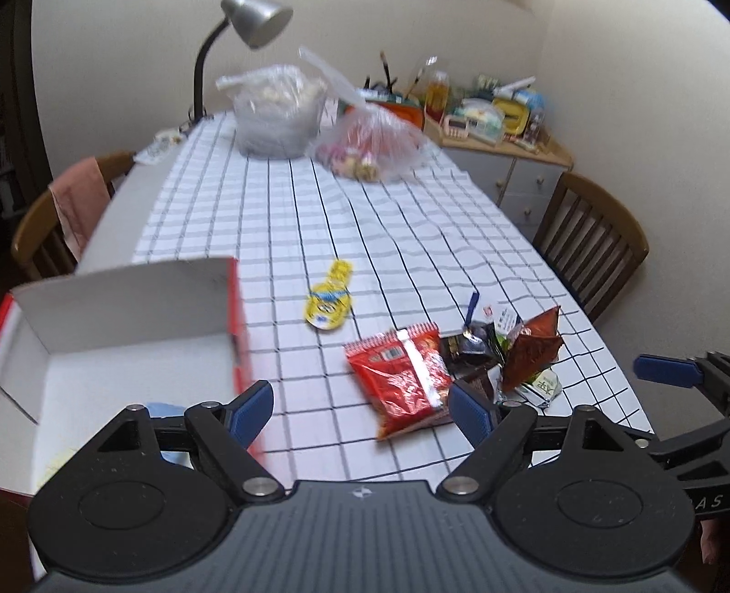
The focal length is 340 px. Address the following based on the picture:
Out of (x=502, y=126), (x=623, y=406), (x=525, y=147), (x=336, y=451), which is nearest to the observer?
(x=336, y=451)

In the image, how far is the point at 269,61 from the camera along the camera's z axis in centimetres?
80.2

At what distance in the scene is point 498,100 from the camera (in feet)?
3.091

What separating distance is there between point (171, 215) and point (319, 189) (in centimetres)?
27.1

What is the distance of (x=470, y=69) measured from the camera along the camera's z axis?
95.8 cm

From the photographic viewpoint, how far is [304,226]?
0.519 m

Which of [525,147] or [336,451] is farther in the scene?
[525,147]

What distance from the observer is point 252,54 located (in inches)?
30.25

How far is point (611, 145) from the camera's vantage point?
2.639ft

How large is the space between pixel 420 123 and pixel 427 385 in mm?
605

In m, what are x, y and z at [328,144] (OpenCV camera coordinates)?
(-0.065, -0.322, 0.636)

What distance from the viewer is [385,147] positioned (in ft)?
2.001

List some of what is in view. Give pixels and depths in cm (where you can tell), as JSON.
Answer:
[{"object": "blue packet", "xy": [159, 409]}, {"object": "red snack bag", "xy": [402, 370], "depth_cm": 31.5}, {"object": "cluttered sideboard", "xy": [497, 132], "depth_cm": 89.6}, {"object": "brown-red bag", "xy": [531, 349], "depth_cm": 32.3}, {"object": "desk lamp", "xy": [256, 23], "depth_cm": 52.1}, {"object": "yellow packet", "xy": [330, 303], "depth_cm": 40.2}]

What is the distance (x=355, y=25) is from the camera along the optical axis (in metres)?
0.780

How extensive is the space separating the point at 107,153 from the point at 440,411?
1.186 metres

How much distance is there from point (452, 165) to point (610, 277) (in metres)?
0.639

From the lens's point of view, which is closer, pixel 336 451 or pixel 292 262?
pixel 336 451

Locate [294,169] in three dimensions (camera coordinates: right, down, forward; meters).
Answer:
(-0.135, -0.274, 0.651)
